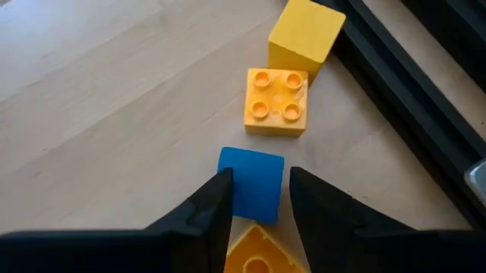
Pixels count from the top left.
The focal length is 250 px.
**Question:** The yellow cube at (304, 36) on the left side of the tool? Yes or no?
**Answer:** no

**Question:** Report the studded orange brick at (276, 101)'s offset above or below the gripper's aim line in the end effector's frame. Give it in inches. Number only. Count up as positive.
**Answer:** +1

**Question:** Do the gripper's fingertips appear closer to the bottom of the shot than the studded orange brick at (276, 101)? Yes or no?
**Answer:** yes

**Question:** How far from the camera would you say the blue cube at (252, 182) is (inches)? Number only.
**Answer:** 4

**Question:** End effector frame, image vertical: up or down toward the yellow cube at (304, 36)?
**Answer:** up

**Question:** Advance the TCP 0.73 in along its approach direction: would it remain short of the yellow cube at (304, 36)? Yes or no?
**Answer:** yes

